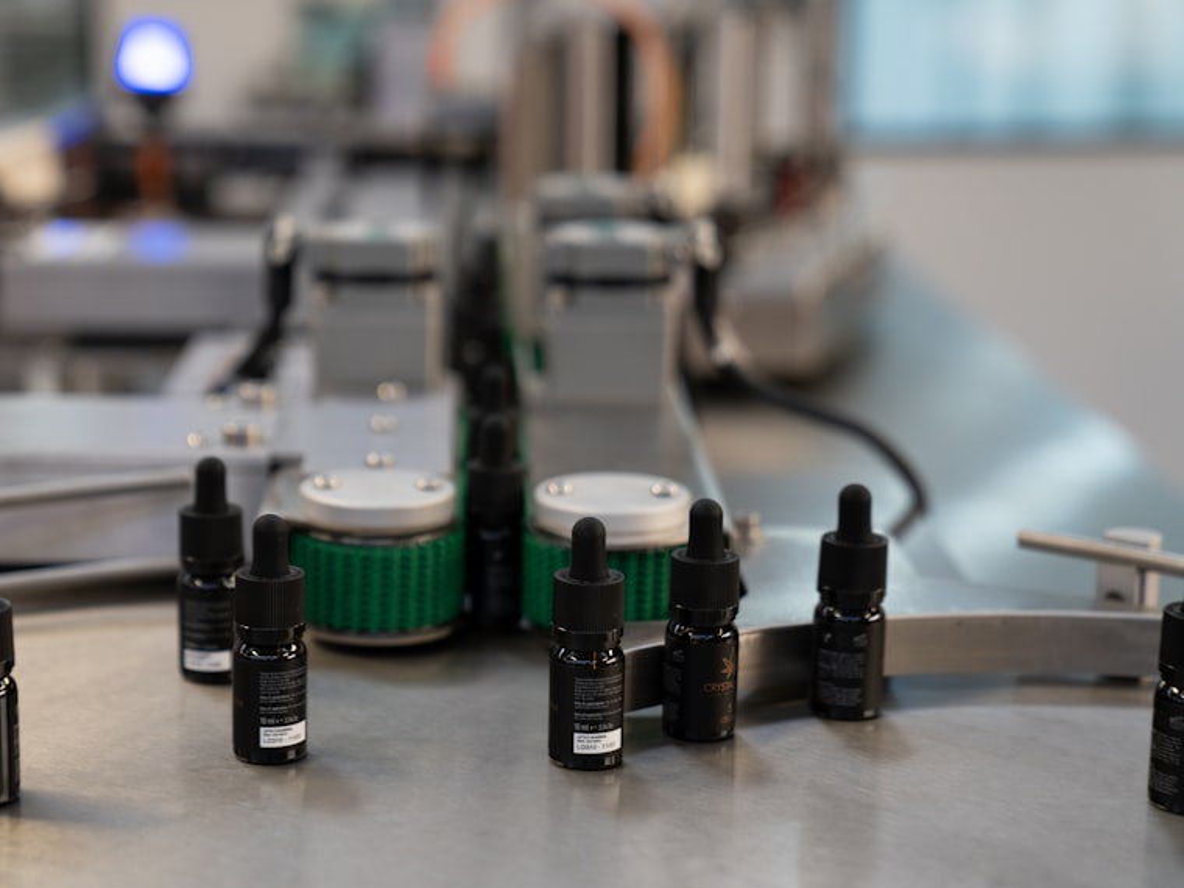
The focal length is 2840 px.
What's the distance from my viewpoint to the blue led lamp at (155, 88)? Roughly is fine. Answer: 205 cm.
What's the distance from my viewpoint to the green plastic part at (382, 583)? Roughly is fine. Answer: 106 cm.
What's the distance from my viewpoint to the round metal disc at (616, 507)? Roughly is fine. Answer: 105 cm.
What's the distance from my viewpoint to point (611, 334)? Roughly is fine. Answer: 125 cm.
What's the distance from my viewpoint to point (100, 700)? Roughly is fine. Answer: 104 cm.
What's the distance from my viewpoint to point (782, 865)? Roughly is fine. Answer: 91 cm.
